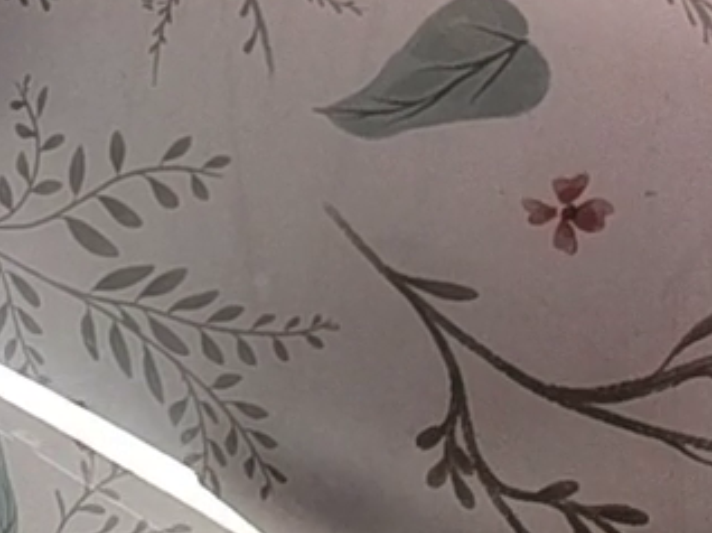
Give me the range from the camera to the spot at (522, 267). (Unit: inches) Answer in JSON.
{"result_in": 4.2}
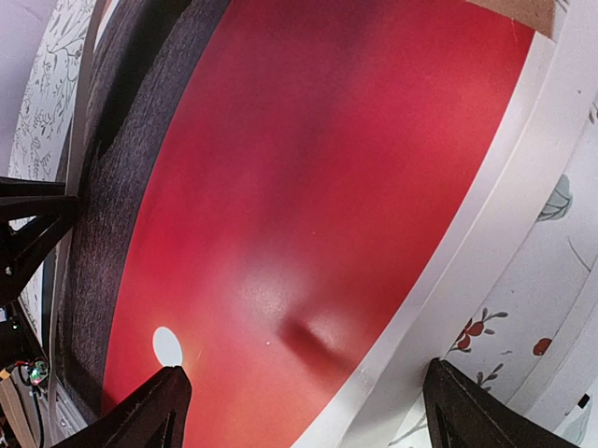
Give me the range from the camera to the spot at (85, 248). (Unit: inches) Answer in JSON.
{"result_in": 7.4}
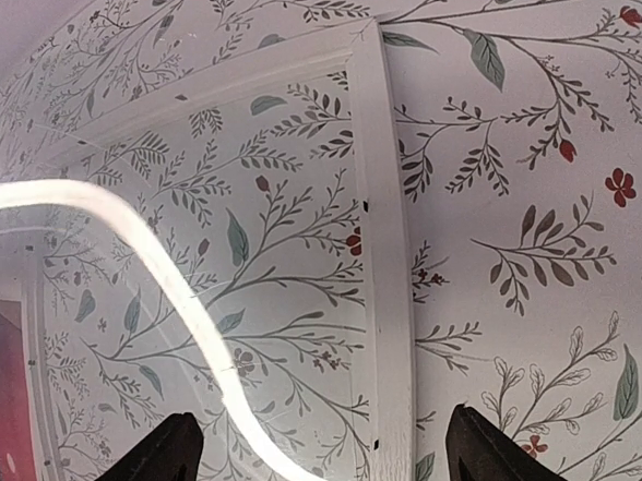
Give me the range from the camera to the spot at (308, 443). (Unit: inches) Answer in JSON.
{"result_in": 6.7}
